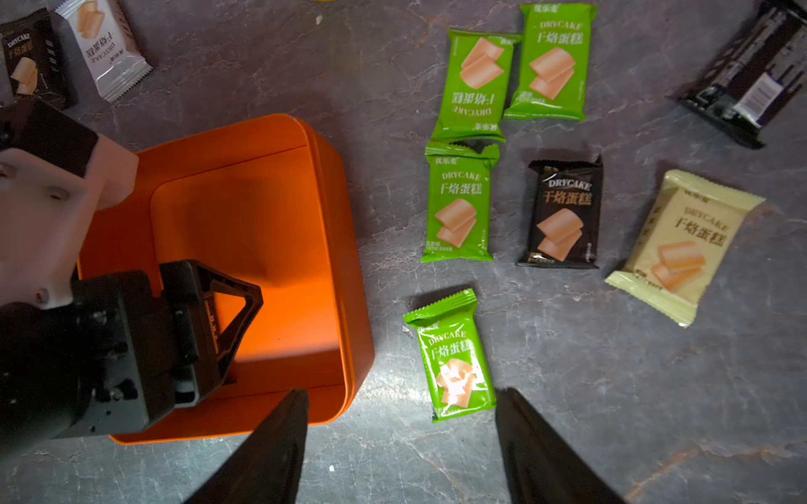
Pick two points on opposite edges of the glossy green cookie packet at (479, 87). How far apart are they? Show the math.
Physical size ≈ 4.3 cm
Opposite edges: (446, 82), (506, 92)
Size in pixels = √((506 - 446)² + (92 - 82)²) = 61 px
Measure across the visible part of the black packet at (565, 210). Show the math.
Physical size ≈ 4.3 cm
Opposite edges: (533, 209), (599, 213)
Size in pixels = √((599 - 533)² + (213 - 209)²) = 66 px
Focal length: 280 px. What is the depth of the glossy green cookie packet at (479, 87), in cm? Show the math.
Depth = focal length × physical size / size in pixels = 280 × 4.3 / 61 = 19.7 cm
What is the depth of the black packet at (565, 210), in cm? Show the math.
Depth = focal length × physical size / size in pixels = 280 × 4.3 / 66 = 18.2 cm
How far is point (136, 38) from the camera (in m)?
0.262
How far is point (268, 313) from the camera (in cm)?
23.8
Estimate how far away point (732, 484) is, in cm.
19.2
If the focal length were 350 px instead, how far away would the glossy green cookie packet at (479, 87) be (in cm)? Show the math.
Depth = focal length × physical size / size in pixels = 350 × 4.3 / 61 = 24.7 cm
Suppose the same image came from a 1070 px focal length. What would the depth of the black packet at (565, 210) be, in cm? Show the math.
Depth = focal length × physical size / size in pixels = 1070 × 4.3 / 66 = 69.7 cm
